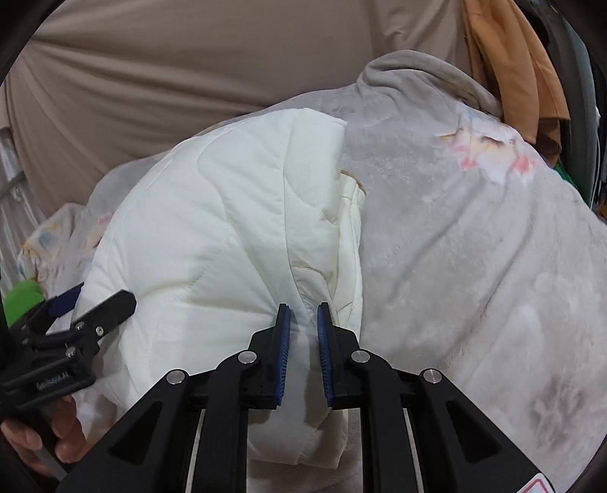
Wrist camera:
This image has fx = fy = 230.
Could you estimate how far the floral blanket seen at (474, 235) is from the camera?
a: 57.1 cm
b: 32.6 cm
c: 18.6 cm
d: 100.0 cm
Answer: c
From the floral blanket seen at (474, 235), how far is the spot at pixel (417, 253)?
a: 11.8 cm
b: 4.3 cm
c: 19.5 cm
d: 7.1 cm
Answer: d
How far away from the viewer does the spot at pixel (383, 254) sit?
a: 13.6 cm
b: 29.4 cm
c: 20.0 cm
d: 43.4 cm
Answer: c
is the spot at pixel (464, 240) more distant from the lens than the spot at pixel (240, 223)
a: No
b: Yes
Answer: b
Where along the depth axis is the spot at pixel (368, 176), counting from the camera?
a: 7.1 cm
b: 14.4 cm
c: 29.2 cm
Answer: c
